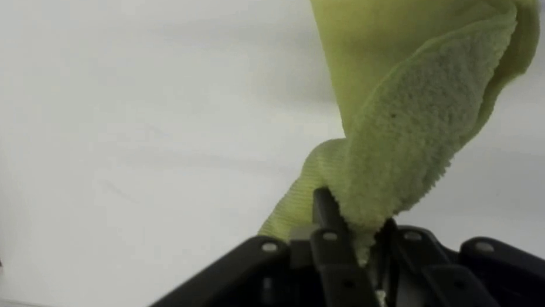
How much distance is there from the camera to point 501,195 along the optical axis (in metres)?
0.295

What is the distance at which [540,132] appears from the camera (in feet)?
0.879

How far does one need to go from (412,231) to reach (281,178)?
20.7 cm

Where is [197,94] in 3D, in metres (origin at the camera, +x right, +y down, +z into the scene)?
(-0.056, -0.044, 0.317)

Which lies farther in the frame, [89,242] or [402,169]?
[89,242]

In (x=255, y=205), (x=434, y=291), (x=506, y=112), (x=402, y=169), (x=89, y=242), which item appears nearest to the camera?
(x=434, y=291)

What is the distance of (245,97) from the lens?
30.8 cm

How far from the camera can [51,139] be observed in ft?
1.237

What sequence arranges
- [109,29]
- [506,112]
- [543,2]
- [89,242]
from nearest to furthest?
[543,2]
[506,112]
[109,29]
[89,242]

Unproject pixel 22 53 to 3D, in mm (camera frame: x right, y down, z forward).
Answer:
(-198, -79, 339)

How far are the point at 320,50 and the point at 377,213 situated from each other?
0.161 m

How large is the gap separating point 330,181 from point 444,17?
0.123m

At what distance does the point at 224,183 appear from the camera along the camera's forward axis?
35.3cm

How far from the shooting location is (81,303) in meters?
0.498

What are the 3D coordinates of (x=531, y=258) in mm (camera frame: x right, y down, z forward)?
(70, 28, 117)

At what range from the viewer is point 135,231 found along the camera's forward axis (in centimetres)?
41.0

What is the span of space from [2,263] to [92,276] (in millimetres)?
123

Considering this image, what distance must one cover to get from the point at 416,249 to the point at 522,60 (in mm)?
177

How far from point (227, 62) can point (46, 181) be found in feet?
0.756

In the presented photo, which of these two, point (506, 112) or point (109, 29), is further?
point (109, 29)

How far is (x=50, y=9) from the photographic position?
12.30 inches

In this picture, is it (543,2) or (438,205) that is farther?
(438,205)

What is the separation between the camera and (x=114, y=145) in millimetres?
361
